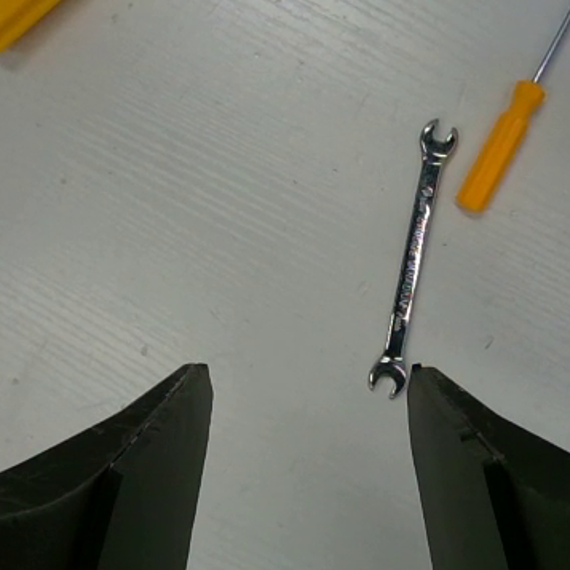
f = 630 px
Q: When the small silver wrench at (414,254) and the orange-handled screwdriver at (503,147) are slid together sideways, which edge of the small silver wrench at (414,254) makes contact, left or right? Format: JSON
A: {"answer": "right"}
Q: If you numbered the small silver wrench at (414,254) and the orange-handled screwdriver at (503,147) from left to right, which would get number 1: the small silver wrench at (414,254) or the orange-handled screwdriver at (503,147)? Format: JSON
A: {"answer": "the small silver wrench"}
